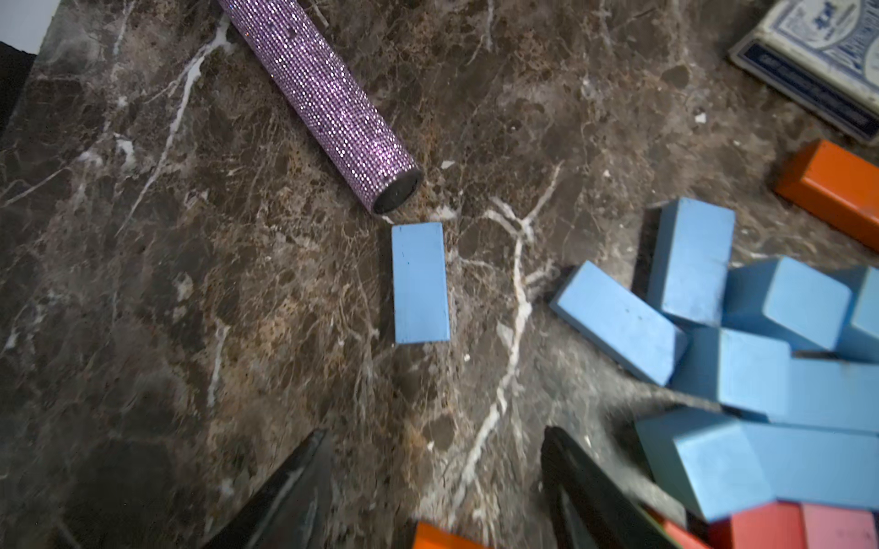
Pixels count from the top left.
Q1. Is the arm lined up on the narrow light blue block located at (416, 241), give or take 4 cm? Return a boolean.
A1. True

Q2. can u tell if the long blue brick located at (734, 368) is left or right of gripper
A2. Right.

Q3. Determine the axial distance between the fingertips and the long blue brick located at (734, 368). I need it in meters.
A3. 0.038 m.

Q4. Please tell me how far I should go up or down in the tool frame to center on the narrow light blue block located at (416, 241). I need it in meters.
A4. Up: 0.023 m.

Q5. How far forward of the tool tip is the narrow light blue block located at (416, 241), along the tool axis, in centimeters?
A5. 9.5 cm.

